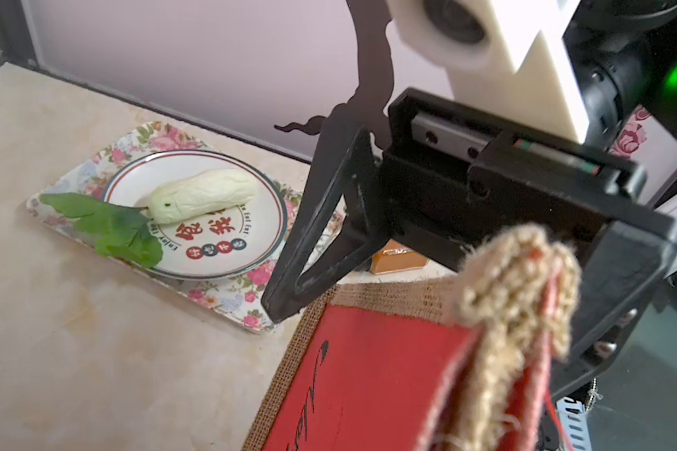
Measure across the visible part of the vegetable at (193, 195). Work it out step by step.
Real size ≈ 12.2 cm
Edges: (149, 209), (254, 178)
Apparent size = √((254 - 149)² + (209 - 178)²) = 109 px
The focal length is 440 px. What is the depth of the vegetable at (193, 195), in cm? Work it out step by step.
Distance from the camera = focal length · real size / apparent size = 440 · 12.2 / 109 = 49.2 cm
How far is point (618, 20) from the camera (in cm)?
17.3
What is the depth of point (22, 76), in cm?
59.7
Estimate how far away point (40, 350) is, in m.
0.403
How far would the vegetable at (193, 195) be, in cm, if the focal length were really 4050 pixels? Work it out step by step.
Distance from the camera = focal length · real size / apparent size = 4050 · 12.2 / 109 = 453.3 cm
